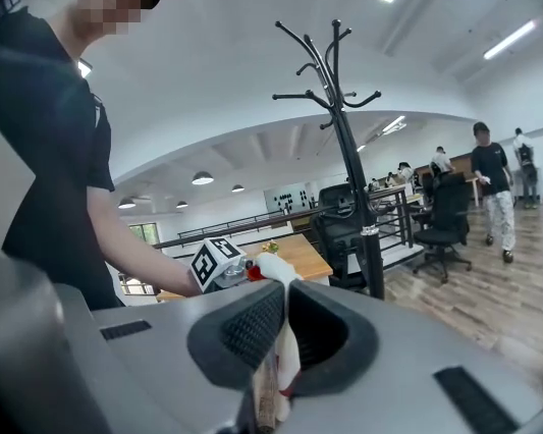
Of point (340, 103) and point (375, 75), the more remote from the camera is point (375, 75).
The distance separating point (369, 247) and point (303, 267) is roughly 0.49 m.
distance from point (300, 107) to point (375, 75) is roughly 1.51 m
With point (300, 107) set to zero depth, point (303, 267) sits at -0.82 m.
